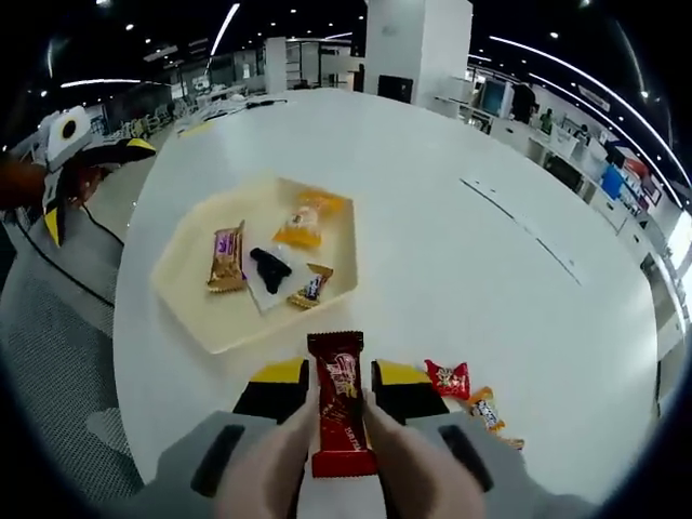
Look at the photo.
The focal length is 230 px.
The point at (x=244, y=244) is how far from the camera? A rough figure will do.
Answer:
0.22 m or so.
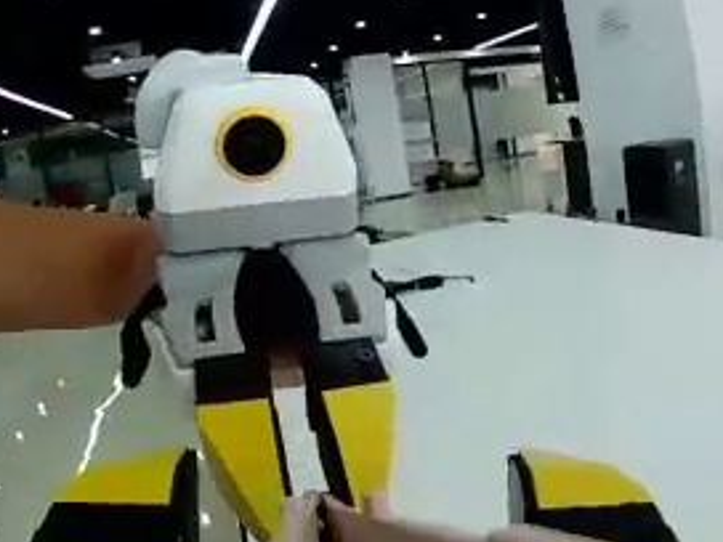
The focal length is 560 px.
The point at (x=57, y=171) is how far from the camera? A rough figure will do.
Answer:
5.35 m or so.
